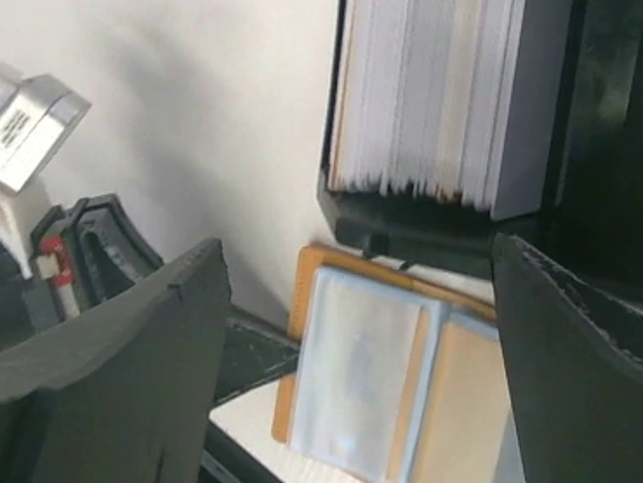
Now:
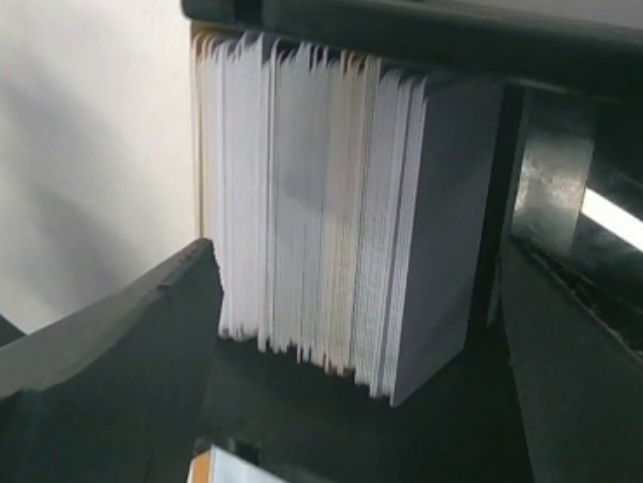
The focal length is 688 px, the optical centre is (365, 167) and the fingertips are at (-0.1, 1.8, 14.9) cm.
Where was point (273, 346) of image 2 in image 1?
[394, 187]
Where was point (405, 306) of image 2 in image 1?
[506, 138]
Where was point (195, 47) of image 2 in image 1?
out of view
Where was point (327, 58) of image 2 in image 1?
out of view
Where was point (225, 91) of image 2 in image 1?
out of view
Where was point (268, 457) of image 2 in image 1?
[399, 243]
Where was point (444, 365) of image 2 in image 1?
[528, 213]
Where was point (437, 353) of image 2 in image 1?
[523, 198]
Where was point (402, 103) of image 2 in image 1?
out of view
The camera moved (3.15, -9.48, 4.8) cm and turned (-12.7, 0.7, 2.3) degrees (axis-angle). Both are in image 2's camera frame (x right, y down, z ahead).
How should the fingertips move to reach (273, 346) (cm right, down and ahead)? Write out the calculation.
In image 1: (394, 187)
Lens distortion: small
Without the rotation = (394, 187) rotated by (12.7, -0.7, -2.3) degrees = (384, 32)
Parallax in y = 32 - 346 = -314 px
Pixels from centre = 32 - 167 = -135 px
Depth = (focal length * move down - pixels from centre * move ahead) / parallax = (688 * (-9.48) - (-135) * 4.8) / (-314) = (-6522.24 - (-648)) / (-314) = -5874.24 / (-314) = 18.7 cm
Right of the camera = (x - centre x) * depth / focal length = (273 - 365) * 18.7 / 688 = -2.5 cm
Down from the camera = (y - centre y) * depth / focal length = (346 - 167) * 18.7 / 688 = 4.9 cm
Offset = (right, down, depth) - fingertips = (-2.5, 4.9, 18.7) - (-0.1, 1.8, 14.9) = (-2.4, 3.1, 3.8) cm
Between the fingers? no
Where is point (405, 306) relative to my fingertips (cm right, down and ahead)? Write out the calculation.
In image 1: (506, 138)
Lens distortion: small
Without the rotation = (506, 138) rotated by (12.7, -0.7, -2.3) degrees = (498, -24)
Parallax in y = -24 - 306 = -330 px
Pixels from centre = -24 - 167 = -191 px
Depth = (focal length * move down - pixels from centre * move ahead) / parallax = (688 * (-9.48) - (-191) * 4.8) / (-330) = (-6522.24 - (-916.8)) / (-330) = -5605.44 / (-330) = 17.0 cm
Right of the camera = (x - centre x) * depth / focal length = (405 - 365) * 17.0 / 688 = 1.0 cm
Down from the camera = (y - centre y) * depth / focal length = (306 - 167) * 17.0 / 688 = 3.4 cm
Offset = (right, down, depth) - fingertips = (1.0, 3.4, 17.0) - (-0.1, 1.8, 14.9) = (1.1, 1.6, 2.1) cm
Between the fingers? no
